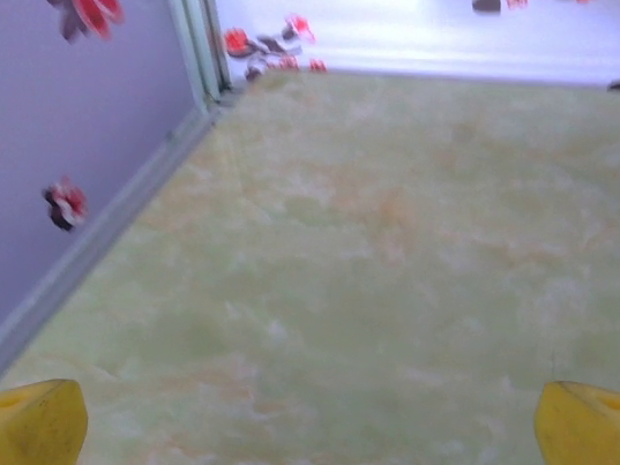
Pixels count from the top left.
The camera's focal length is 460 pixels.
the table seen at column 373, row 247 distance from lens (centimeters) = 28.3
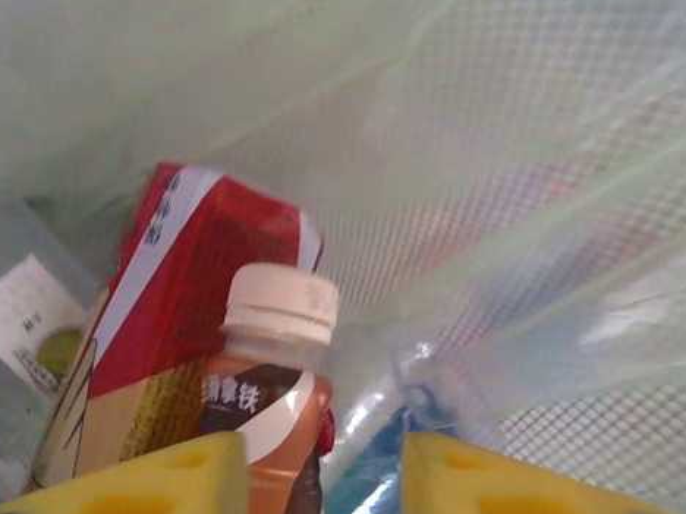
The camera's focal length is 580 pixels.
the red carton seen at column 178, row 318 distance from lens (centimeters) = 16.9
